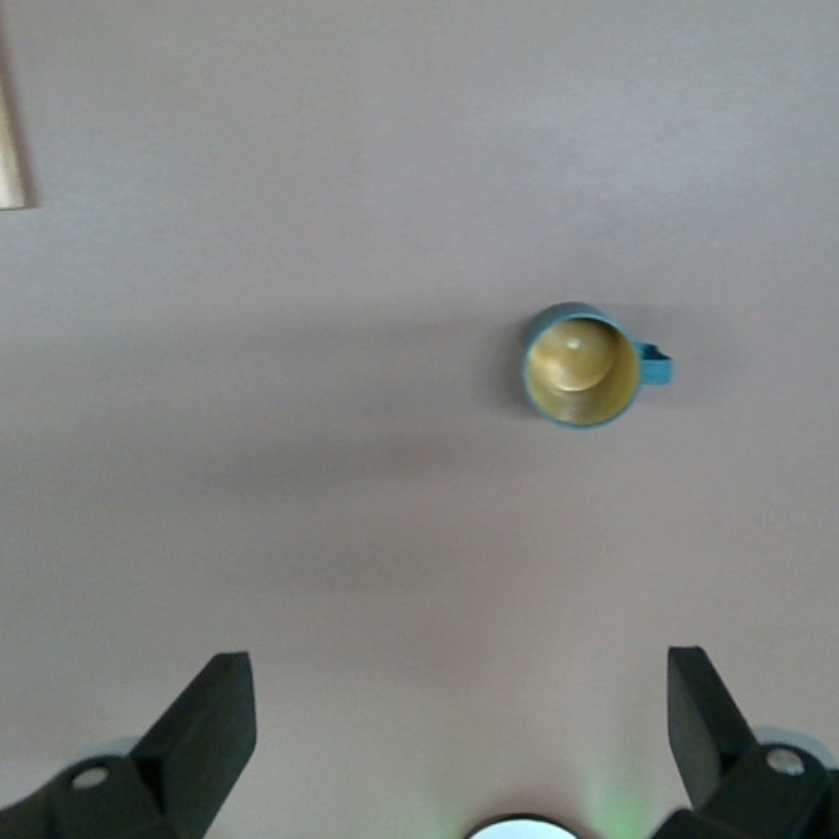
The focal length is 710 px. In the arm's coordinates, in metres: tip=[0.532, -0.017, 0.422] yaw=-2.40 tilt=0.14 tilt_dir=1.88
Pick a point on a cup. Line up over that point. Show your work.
Cup: pixel (580, 367)
Spot straight below the gripper: (519, 354)
Offset right in the image: about 0.050 m
Offset up in the image: about -0.008 m
Image right, in the arm's axes = (cos(yaw), sin(yaw)) = (cos(-2.40), sin(-2.40)) = (-0.737, -0.675)
Image up, in the arm's axes = (-sin(yaw), cos(yaw)) = (0.675, -0.737)
Move = offset right * image right + offset up * image up = 0.050 * (-0.737, -0.675) + (-0.008) * (0.675, -0.737) = (-0.042, -0.028) m
Goal = tip + move = (0.532, -0.017) + (-0.042, -0.028) = (0.490, -0.045) m
Length of the move = sqrt((-0.042)^2 + (-0.028)^2) = 0.050 m
Lined up already (within 0.02 m)? 0.050 >= 0.02, so no
